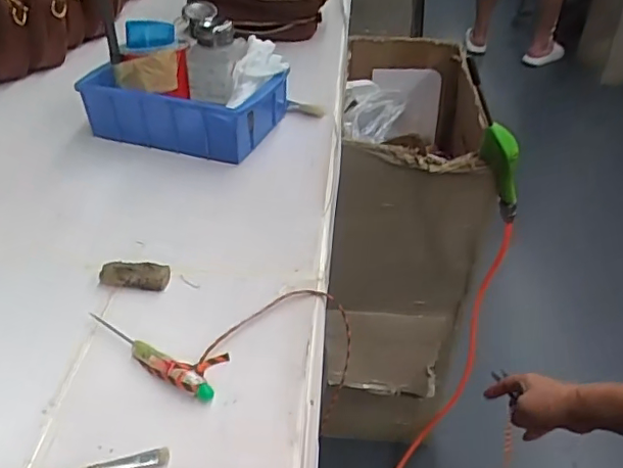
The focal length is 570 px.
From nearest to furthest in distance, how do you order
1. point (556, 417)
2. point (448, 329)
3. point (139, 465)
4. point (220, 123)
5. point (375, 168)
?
1. point (139, 465)
2. point (220, 123)
3. point (556, 417)
4. point (375, 168)
5. point (448, 329)

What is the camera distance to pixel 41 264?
45.6cm

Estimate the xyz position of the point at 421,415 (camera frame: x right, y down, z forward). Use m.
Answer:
(0.210, 0.346, 1.090)

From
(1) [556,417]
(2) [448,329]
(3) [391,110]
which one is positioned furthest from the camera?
(3) [391,110]

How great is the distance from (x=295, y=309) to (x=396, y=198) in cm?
39.6

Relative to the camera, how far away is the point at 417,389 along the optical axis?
0.98 m

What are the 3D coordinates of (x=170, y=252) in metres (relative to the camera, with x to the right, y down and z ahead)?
(-0.150, 0.020, 0.604)

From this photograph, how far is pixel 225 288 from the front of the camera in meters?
0.44

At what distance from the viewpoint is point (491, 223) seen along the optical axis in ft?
2.73

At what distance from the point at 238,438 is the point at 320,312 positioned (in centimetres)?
11.8

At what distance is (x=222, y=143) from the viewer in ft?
1.97

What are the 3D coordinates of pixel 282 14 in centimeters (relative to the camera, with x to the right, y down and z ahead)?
(-4.5, -34.0, 88.5)

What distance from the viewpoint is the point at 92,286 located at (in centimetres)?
44.2

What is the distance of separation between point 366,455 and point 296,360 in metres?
0.85

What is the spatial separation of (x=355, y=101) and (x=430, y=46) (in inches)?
8.76

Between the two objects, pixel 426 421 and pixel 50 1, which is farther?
pixel 426 421

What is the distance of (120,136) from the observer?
0.63 metres

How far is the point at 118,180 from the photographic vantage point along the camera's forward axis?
23.01 inches

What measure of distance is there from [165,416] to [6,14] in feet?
2.02

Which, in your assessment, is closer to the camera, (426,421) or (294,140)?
(294,140)

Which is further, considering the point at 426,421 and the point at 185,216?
the point at 426,421

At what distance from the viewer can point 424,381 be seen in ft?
3.20

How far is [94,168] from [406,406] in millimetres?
728
